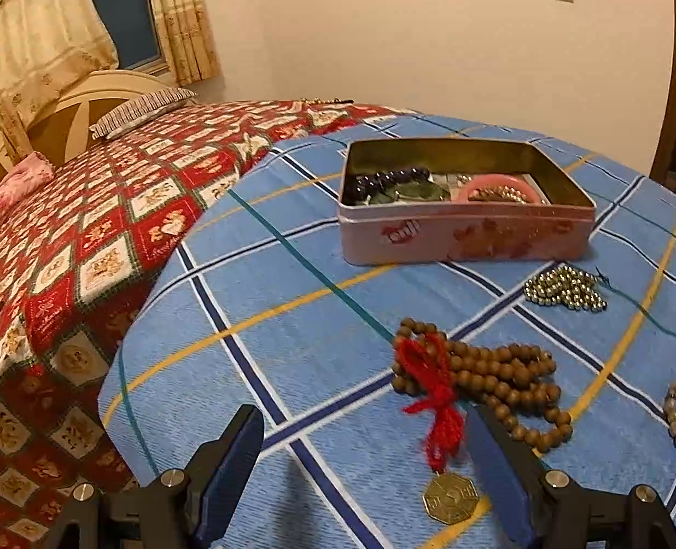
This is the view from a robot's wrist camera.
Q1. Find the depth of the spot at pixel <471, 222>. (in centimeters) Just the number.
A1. 21.3

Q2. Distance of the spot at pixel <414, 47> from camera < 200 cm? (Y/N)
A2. Y

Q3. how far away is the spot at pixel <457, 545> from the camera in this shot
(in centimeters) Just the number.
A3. 9.1

